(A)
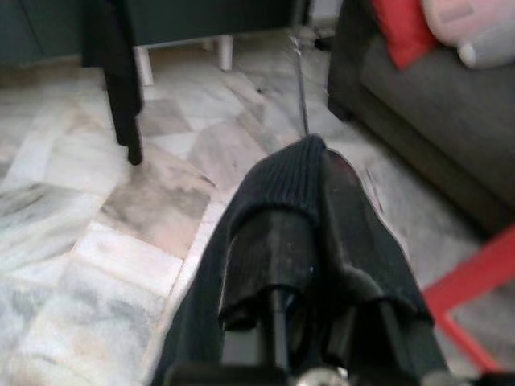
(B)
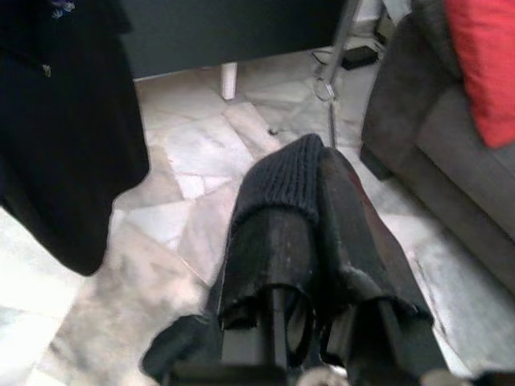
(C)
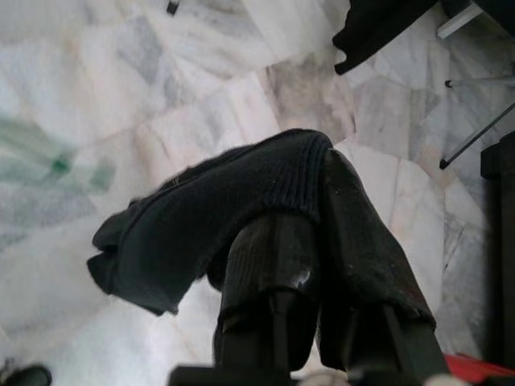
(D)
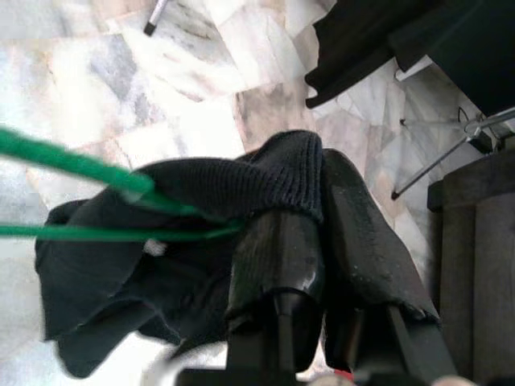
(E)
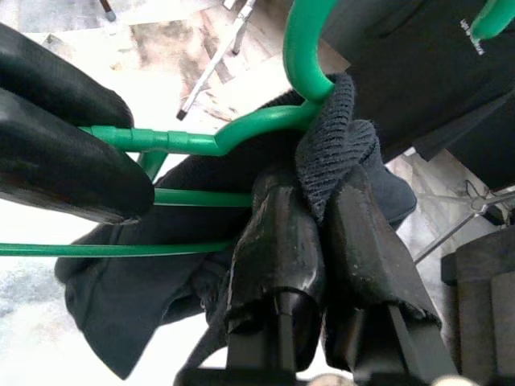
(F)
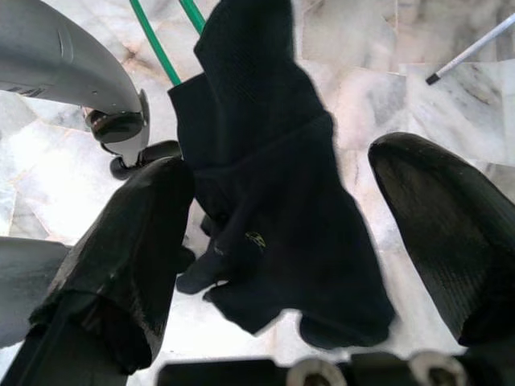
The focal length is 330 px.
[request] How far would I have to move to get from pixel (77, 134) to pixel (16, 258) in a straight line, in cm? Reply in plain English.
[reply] Just about 70.5 centimeters.
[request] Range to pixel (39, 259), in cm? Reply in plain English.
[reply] Close to 29.4 centimeters.
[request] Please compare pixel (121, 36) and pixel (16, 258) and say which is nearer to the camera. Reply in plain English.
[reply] Pixel (16, 258) is in front.
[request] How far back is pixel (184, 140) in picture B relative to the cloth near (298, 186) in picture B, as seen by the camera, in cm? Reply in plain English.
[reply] By about 104.6 centimeters.
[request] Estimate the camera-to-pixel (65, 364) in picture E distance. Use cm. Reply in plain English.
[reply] That's 70.3 centimeters.
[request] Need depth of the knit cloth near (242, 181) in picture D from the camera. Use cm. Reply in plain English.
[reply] Around 6.9 centimeters.
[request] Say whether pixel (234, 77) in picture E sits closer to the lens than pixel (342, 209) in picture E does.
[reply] no
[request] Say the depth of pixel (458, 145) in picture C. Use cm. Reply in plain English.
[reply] The depth is 130.7 centimeters.
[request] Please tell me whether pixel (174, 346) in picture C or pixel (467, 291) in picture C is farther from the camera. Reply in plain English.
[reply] pixel (467, 291) in picture C
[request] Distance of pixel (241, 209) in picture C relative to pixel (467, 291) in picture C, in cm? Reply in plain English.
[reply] My estimate is 133.9 centimeters.
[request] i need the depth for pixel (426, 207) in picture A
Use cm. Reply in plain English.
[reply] Close to 110.7 centimeters.
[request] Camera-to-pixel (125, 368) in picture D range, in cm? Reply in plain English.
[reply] 72.4 centimeters.
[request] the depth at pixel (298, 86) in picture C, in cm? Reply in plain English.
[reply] Approximately 102.1 centimeters.
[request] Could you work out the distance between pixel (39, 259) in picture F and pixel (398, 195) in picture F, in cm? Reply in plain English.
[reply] About 31.8 centimeters.
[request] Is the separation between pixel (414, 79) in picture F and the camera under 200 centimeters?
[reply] yes
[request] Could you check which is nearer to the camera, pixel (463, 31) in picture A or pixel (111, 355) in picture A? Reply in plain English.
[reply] Pixel (111, 355) in picture A, I think.
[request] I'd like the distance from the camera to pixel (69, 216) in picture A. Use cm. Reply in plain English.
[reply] Around 96.7 centimeters.
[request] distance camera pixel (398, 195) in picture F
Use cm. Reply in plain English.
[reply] The camera is 9.0 centimeters from pixel (398, 195) in picture F.
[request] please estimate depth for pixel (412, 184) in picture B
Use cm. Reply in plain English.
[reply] It's 93.5 centimeters away.
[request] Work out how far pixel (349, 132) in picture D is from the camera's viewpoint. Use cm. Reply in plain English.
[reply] The camera is 130.1 centimeters from pixel (349, 132) in picture D.
